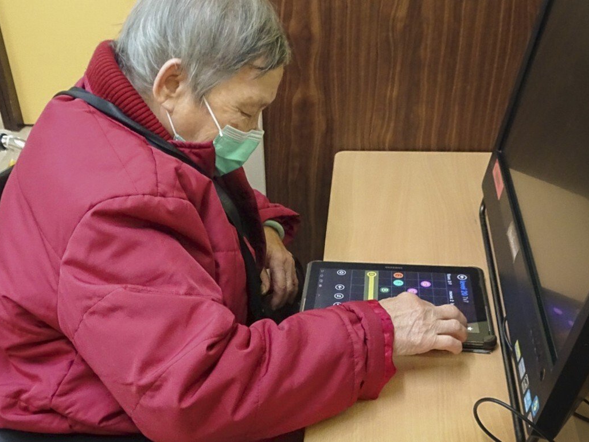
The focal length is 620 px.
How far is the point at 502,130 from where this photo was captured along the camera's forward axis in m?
1.12

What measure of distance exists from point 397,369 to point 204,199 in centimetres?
36

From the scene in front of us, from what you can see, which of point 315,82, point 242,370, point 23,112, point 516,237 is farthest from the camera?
point 23,112

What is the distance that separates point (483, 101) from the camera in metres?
1.43

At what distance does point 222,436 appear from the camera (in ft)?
2.43

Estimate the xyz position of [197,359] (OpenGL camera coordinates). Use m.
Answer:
(-0.11, -0.15, -0.70)

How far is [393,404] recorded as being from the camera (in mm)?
807

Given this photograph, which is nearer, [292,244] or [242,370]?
[242,370]

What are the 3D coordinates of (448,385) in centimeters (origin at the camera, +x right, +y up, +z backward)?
(21, -22, -84)

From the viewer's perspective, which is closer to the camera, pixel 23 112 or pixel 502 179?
pixel 502 179

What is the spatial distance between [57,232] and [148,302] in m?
0.16

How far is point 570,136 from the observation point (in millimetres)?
767

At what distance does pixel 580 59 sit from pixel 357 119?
737 mm

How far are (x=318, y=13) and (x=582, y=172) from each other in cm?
82

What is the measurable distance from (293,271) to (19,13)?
203cm

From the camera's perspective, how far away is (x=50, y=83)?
9.18 feet

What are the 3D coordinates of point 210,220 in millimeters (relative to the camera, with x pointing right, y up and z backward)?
(-120, 1, -885)

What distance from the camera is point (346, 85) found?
1.45m

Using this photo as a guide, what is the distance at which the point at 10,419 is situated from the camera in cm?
81

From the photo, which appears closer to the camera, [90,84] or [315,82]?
[90,84]

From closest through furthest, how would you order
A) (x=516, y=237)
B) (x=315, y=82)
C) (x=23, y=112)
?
(x=516, y=237) < (x=315, y=82) < (x=23, y=112)

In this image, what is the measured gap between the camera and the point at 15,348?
836 millimetres

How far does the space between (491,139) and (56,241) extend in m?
1.08
